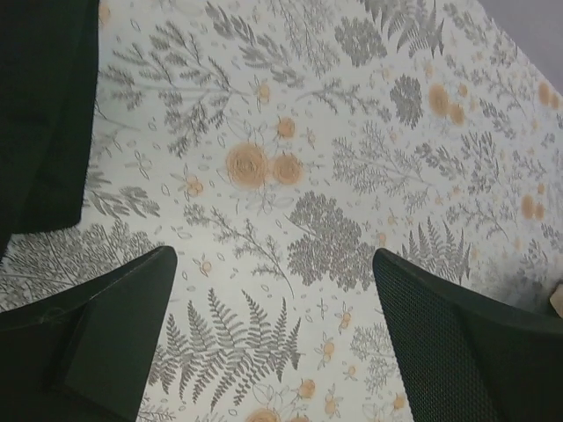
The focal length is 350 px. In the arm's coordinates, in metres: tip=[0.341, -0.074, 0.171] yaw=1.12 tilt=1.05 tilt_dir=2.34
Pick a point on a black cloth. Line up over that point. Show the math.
Black cloth: at (49, 37)
Going straight down, the gripper lands at: (181, 248)
Error right in the picture ≈ -0.094 m
Error up in the picture ≈ 0.131 m
Picture right, in the arm's axes = (cos(yaw), sin(yaw)) = (cos(1.12), sin(1.12)) = (0.436, 0.900)
Picture up, in the arm's axes = (-sin(yaw), cos(yaw)) = (-0.900, 0.436)
Move = error right × picture right + error up × picture up = -0.094 × (0.436, 0.900) + 0.131 × (-0.900, 0.436) = (-0.159, -0.027) m
Goal = tip + move = (0.341, -0.074) + (-0.159, -0.027) = (0.182, -0.101) m
Length of the move = √((-0.159)² + (-0.027)²) = 0.161 m
Already lined up (within 0.02 m)? 0.161 ≥ 0.02, so no
